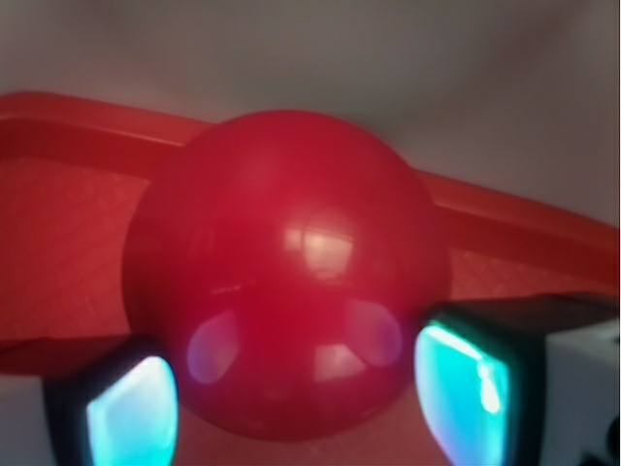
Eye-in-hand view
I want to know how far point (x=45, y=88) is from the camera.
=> It's roughly 10.2 centimetres from the lens.
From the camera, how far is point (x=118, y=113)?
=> It's about 10.4 centimetres away.
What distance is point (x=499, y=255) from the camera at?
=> Roughly 12.0 centimetres.
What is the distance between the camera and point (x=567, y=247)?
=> About 11.6 centimetres.
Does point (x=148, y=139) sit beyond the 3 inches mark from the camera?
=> yes
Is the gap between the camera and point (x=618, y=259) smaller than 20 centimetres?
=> yes
